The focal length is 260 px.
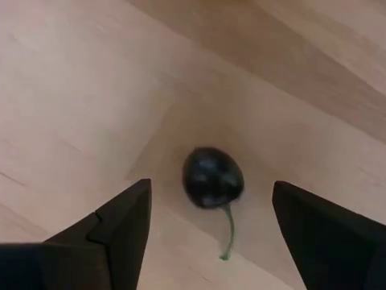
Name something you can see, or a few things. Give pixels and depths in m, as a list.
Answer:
- dark cherry [212,179]: 0.113 m

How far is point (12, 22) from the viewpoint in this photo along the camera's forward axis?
111 millimetres

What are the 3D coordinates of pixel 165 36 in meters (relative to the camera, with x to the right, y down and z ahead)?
(-0.012, -0.046, 0.110)

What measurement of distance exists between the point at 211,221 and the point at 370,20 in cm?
10.9

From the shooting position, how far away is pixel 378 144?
0.380ft

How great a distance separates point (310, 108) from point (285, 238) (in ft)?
0.18

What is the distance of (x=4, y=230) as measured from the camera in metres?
0.13

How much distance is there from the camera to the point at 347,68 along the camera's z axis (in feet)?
0.36

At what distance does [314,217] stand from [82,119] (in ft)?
0.33

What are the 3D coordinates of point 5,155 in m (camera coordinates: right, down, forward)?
(-0.091, 0.005, 0.122)

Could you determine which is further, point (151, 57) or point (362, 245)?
point (151, 57)

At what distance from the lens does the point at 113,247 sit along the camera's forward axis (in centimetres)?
6.1

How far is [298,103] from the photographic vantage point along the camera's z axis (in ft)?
0.37

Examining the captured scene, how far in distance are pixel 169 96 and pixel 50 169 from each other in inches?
2.66

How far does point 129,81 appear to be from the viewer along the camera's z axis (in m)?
0.11

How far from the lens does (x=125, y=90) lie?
11.5 centimetres

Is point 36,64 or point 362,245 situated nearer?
point 362,245
